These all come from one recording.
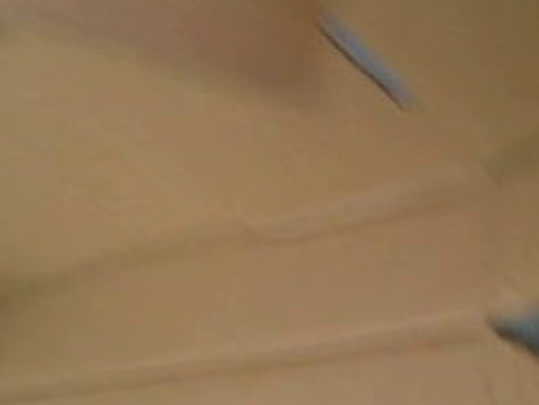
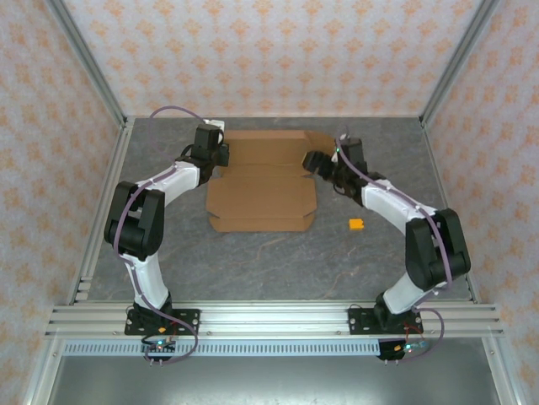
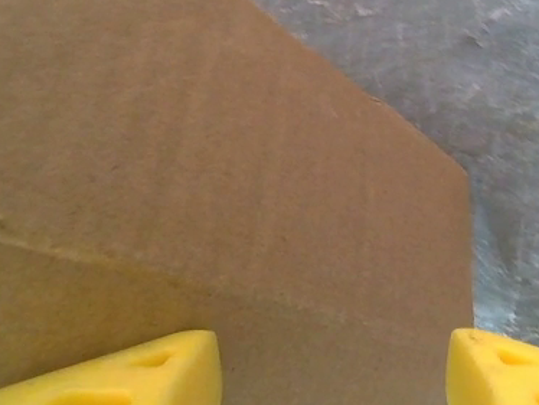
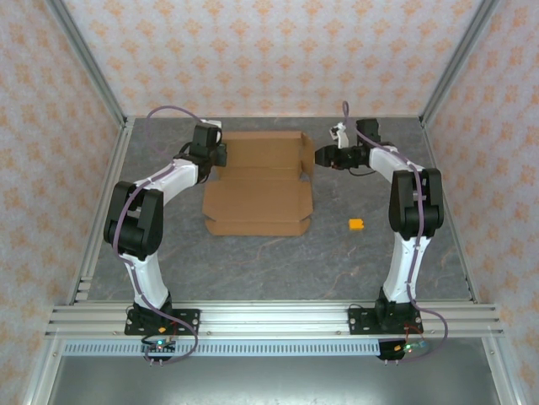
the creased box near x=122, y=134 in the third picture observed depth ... 83mm
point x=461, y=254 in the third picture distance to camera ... 169mm
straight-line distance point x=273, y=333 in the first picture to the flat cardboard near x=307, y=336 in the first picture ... 15mm
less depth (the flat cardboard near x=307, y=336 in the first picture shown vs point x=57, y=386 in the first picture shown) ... the flat cardboard near x=307, y=336 in the first picture shown
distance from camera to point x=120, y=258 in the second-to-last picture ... 81mm
